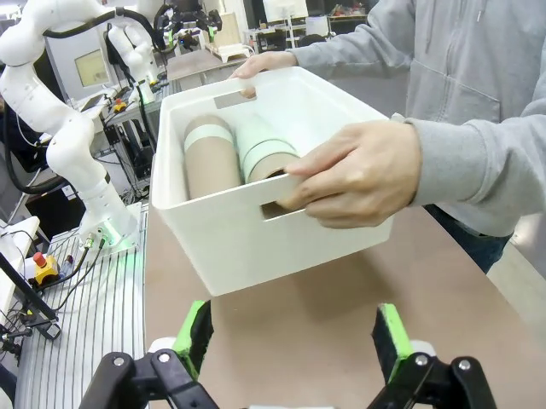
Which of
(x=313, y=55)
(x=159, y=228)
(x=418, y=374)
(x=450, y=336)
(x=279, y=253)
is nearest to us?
(x=418, y=374)

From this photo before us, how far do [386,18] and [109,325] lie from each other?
98.0 centimetres

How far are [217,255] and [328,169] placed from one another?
0.149 metres

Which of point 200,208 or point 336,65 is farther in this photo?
point 336,65

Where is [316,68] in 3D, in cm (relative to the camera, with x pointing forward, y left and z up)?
(60.8, -9.1, 31.2)

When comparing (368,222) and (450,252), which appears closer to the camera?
(368,222)

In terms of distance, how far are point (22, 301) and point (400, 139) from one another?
41.43 inches

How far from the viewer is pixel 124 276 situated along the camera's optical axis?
792 millimetres

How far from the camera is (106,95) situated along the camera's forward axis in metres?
2.495

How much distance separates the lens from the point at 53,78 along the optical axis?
13.771 ft

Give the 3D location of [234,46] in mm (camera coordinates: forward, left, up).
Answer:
(2147, 310, 1307)

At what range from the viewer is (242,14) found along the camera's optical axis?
17.625 feet

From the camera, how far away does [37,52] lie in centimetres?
51.2

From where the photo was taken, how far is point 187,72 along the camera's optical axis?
2118 millimetres

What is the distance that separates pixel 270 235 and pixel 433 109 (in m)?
0.458

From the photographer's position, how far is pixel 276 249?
0.346 meters

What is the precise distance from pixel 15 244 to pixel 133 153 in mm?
1911

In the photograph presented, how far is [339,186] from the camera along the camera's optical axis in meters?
0.258

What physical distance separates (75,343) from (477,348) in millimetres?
878

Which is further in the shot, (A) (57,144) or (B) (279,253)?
(A) (57,144)

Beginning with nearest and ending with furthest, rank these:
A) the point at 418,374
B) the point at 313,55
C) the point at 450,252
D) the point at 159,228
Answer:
the point at 418,374
the point at 450,252
the point at 313,55
the point at 159,228

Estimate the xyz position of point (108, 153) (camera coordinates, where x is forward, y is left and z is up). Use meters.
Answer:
(2.341, 1.419, 0.508)

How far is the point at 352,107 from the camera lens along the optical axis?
403 mm
